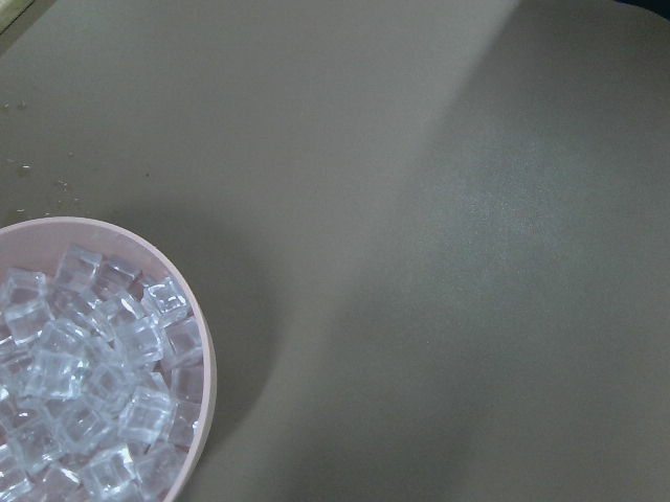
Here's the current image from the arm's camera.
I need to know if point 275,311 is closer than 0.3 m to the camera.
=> No.
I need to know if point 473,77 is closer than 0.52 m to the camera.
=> Yes.
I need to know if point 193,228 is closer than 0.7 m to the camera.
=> Yes.
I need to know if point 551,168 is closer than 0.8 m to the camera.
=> Yes.
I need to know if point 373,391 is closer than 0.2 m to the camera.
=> No.
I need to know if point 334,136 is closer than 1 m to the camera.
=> Yes.
